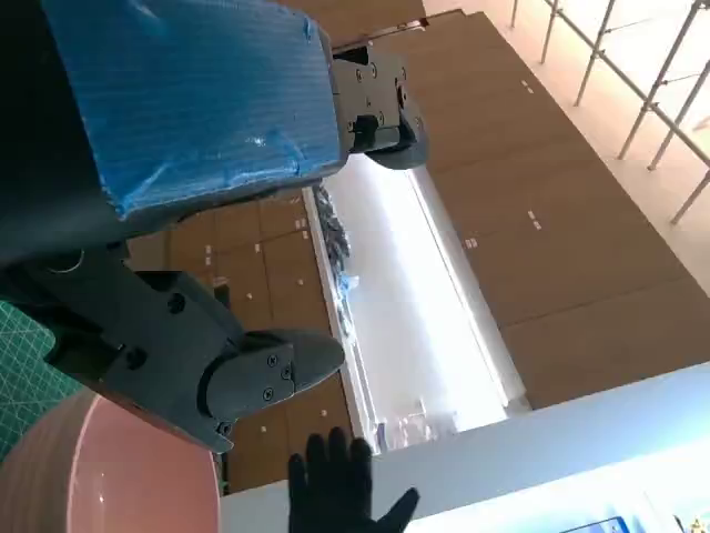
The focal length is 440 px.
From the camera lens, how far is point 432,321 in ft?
7.101

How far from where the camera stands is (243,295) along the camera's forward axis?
2192mm

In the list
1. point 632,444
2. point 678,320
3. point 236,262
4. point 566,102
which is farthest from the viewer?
point 566,102

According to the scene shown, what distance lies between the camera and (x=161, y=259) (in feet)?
7.810

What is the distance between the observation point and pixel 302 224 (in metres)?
2.376

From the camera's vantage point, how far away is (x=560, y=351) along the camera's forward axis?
173.0 centimetres

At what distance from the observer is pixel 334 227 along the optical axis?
2.577m

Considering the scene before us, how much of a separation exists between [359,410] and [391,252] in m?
0.956

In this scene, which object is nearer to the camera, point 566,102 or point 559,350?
point 559,350

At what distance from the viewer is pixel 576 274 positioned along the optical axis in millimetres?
1876

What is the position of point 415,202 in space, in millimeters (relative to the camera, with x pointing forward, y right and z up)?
(2589, 367, 396)

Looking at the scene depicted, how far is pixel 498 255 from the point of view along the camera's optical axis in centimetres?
201.0

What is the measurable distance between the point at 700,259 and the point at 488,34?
1872 mm

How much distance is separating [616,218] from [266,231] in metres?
1.730

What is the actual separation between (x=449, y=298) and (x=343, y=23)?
96.31 inches

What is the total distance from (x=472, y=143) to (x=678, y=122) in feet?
4.463

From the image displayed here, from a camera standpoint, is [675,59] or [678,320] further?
[675,59]

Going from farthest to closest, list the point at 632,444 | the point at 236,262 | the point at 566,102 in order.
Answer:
1. the point at 566,102
2. the point at 236,262
3. the point at 632,444

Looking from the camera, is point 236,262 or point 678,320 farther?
point 236,262

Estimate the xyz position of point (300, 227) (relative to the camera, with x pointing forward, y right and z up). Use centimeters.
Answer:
(236.9, -29.1, 23.0)

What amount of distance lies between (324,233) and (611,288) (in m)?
1.469

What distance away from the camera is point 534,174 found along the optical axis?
2195mm

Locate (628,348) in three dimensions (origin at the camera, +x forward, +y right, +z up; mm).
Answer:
(1676, 1068, -306)
